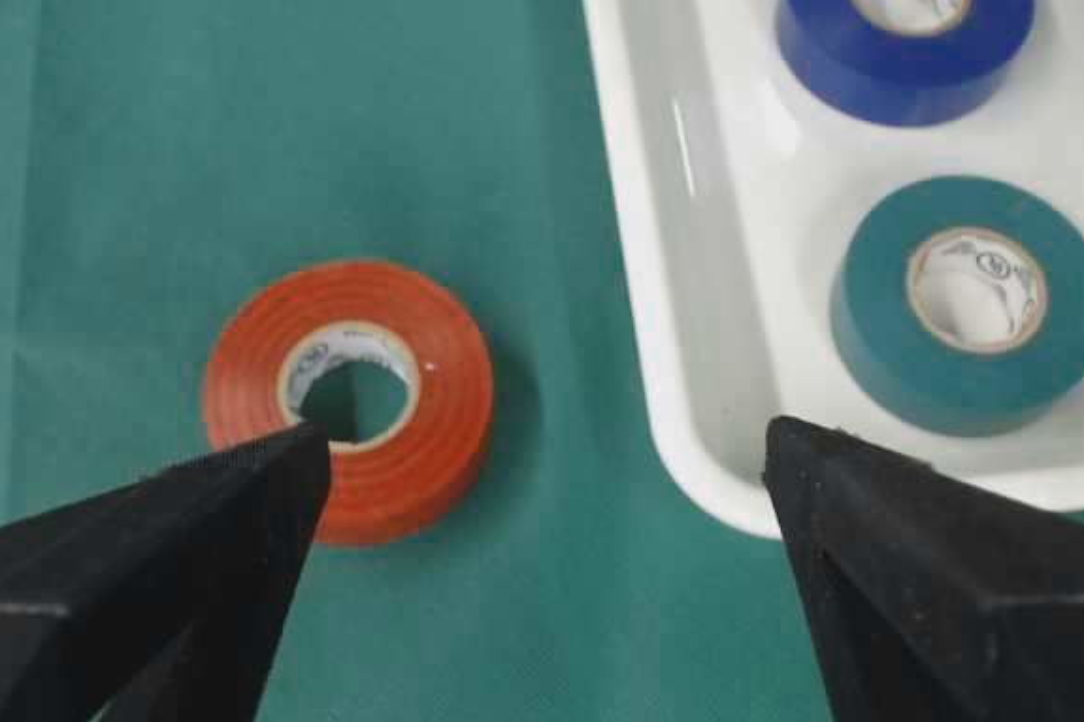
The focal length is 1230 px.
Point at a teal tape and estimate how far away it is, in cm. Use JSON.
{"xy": [952, 387], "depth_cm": 31.0}
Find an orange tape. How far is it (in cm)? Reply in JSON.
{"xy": [377, 311], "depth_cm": 31.9}
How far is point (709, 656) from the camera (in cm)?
30.1
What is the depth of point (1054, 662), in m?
0.08
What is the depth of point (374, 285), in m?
0.32
